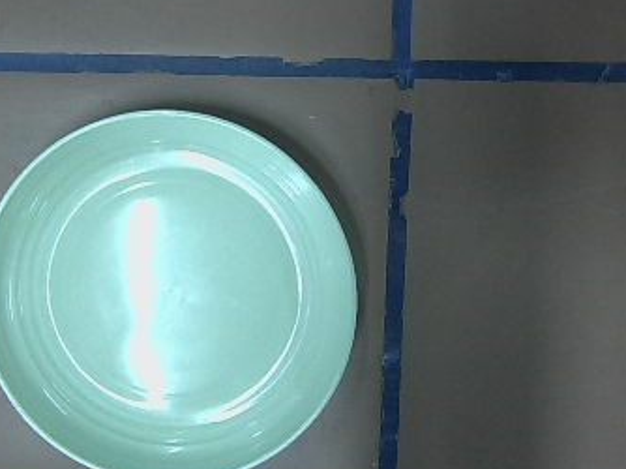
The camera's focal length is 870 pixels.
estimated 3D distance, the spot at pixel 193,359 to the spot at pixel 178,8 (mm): 195
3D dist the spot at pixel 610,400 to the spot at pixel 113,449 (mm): 280
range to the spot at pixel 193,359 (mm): 491
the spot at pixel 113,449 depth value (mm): 492
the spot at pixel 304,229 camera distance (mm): 475
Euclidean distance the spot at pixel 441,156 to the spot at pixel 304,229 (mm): 84
